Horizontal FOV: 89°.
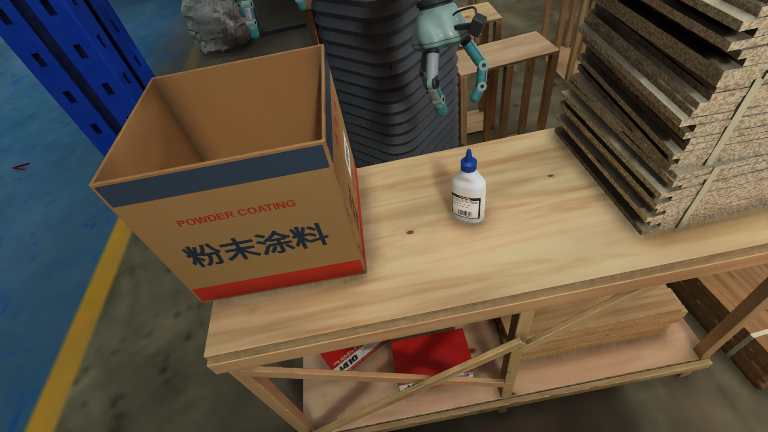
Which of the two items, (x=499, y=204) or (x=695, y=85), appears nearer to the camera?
(x=695, y=85)

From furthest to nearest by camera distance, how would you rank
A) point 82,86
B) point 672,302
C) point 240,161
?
point 672,302
point 82,86
point 240,161

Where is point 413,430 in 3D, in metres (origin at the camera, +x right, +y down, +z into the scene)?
(0.093, 0.676, 1.241)

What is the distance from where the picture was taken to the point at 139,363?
1537 millimetres

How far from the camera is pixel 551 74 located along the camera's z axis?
1.66 m

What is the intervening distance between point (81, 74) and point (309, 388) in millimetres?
997

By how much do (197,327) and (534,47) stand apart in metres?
1.80

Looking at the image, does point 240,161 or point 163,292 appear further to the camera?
point 163,292

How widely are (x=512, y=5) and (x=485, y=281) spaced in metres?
3.21

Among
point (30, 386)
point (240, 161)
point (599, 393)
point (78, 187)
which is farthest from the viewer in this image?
point (78, 187)

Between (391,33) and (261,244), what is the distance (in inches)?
27.57

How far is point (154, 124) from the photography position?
0.71 metres

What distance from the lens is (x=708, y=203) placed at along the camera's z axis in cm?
69.2

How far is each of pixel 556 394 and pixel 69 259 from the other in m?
2.26

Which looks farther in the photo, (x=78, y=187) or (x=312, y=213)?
(x=78, y=187)

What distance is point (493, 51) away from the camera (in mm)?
1650

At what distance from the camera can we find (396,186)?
91.0 cm

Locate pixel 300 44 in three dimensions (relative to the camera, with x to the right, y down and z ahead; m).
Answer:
(-0.700, -1.437, 3.299)

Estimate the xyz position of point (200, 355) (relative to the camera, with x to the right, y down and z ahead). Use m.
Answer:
(-0.709, 0.539, 1.521)

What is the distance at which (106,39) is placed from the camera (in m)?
0.74

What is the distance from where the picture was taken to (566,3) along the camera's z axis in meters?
2.22

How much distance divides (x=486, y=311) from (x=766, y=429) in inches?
42.60

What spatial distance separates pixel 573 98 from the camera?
2.793 ft
